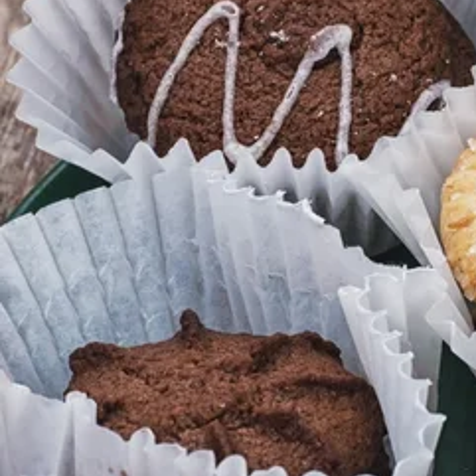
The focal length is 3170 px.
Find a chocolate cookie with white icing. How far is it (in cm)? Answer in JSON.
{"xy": [285, 44], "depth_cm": 48.3}
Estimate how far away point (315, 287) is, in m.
0.459
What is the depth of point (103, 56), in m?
0.505
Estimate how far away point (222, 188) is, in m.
0.458
